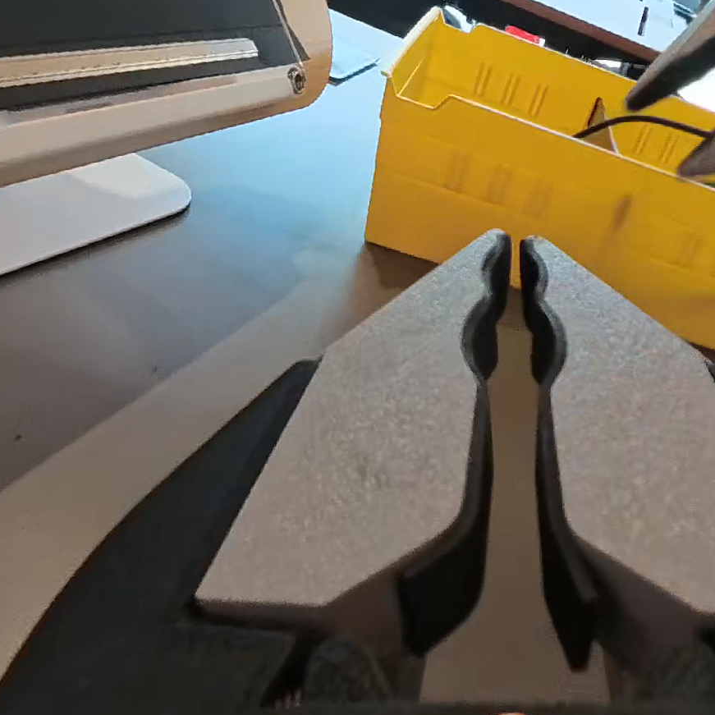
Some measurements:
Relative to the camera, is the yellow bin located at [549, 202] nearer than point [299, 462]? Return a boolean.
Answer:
false
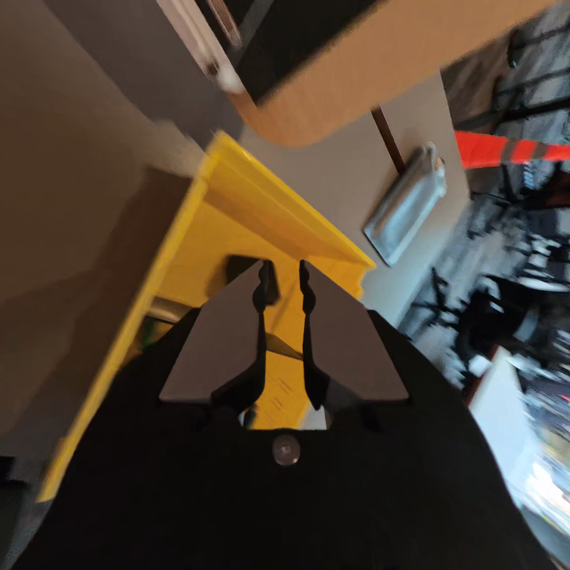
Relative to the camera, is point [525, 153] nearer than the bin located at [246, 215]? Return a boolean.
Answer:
false
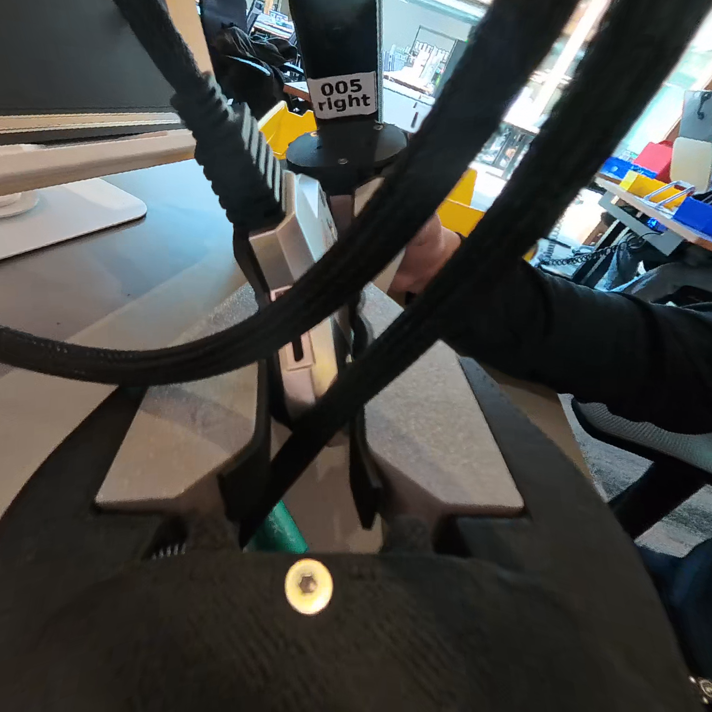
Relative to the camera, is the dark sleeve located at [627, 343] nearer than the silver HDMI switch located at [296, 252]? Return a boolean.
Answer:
false
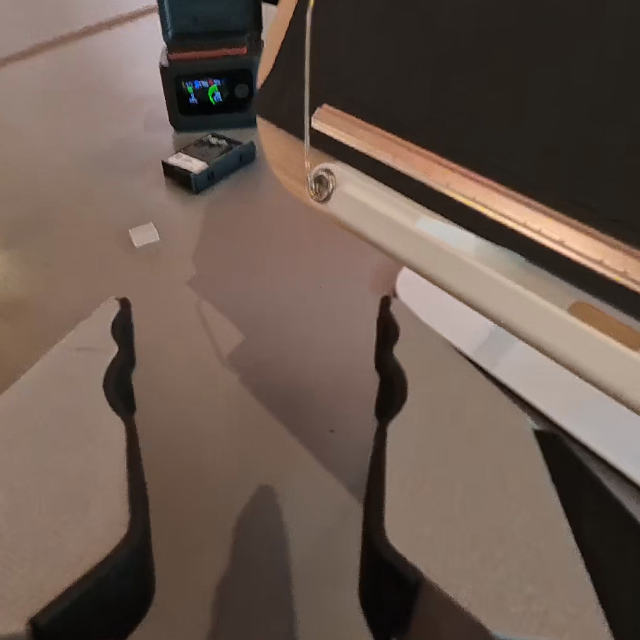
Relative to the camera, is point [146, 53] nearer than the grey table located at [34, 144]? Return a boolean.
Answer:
false
